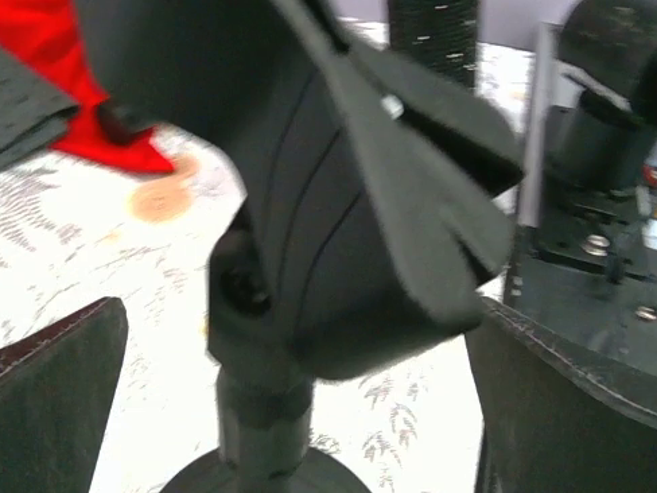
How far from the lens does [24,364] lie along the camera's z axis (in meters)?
0.09

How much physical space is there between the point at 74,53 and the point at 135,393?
33.4cm

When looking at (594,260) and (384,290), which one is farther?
(594,260)

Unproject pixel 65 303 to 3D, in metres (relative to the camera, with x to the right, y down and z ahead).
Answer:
(-0.152, 0.033, 0.328)

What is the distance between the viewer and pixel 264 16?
0.245ft

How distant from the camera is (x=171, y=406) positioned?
0.29 m

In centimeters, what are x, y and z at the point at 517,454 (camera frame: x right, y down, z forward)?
(3.7, 4.1, 11.6)

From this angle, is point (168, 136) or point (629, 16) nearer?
point (629, 16)

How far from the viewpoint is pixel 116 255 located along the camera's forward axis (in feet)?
1.17

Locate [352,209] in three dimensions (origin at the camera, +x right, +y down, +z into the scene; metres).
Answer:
(0.003, -0.004, 0.070)

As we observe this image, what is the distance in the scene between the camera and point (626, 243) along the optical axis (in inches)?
15.32

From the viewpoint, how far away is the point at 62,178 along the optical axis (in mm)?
408

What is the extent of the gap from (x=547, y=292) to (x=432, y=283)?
1.039ft

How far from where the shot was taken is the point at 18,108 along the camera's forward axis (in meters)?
0.42

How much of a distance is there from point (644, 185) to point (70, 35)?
49.1 cm

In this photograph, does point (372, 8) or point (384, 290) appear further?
point (372, 8)

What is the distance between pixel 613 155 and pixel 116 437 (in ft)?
1.16

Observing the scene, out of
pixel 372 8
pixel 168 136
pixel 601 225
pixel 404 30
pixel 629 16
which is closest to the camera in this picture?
pixel 404 30

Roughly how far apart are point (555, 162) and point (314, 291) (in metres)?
0.40

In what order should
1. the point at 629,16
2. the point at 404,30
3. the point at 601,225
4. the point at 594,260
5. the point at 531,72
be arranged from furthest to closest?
the point at 531,72 > the point at 601,225 > the point at 594,260 > the point at 629,16 > the point at 404,30

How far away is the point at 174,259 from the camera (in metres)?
0.36

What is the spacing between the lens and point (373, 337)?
0.236 ft

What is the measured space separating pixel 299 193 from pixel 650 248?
384 millimetres
